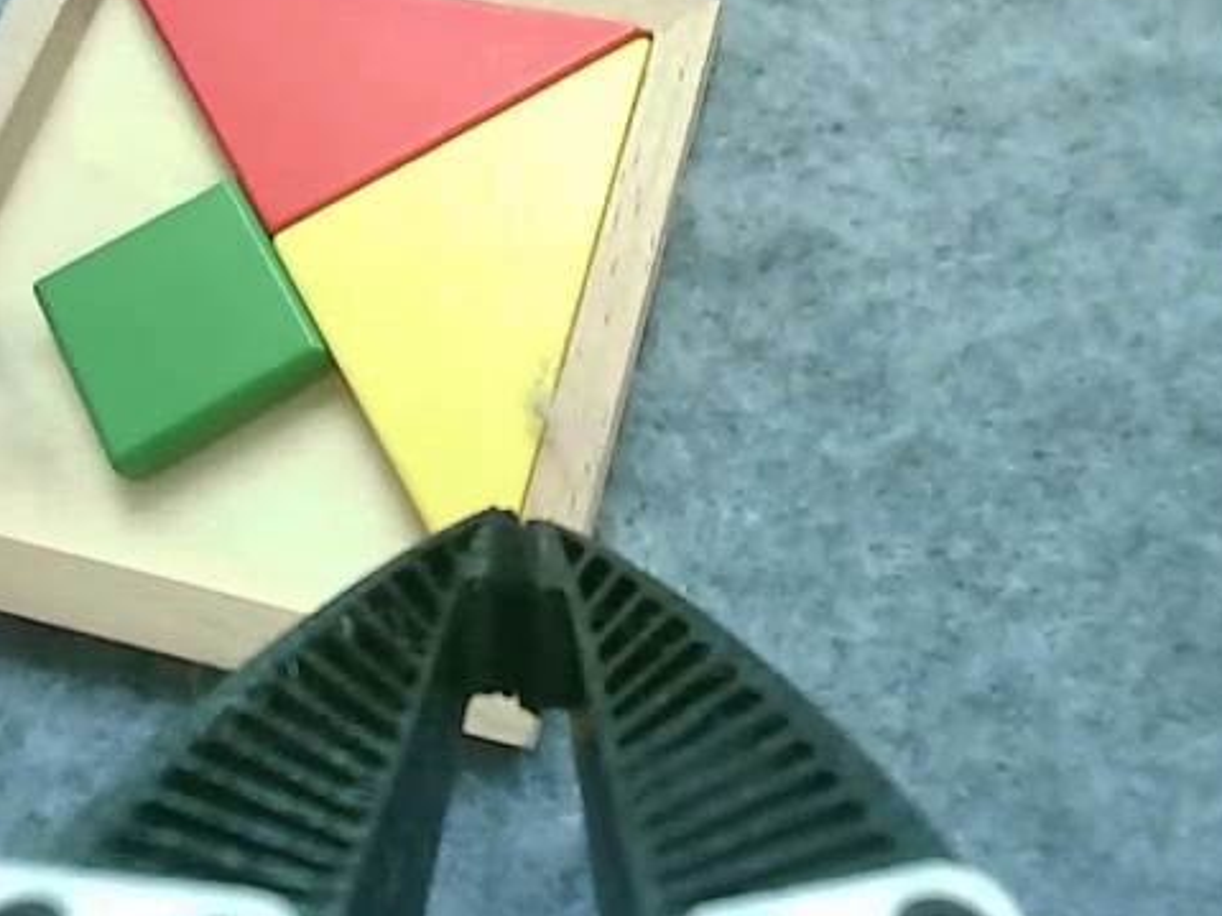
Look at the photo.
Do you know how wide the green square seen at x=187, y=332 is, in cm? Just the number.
3.4

